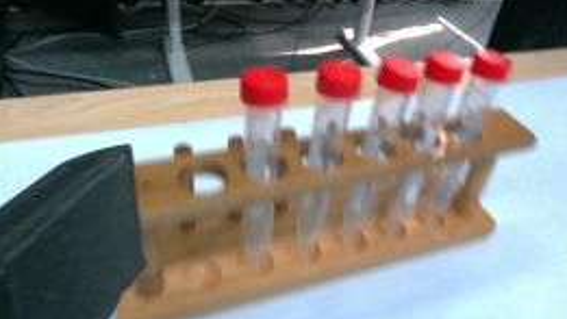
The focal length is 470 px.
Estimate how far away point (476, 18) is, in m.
2.39
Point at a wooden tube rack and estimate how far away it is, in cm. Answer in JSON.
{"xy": [200, 278], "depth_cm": 25.4}
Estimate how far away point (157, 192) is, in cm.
20.5
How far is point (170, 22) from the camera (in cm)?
160.3
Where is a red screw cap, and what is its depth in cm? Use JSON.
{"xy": [337, 72], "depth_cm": 21.0}
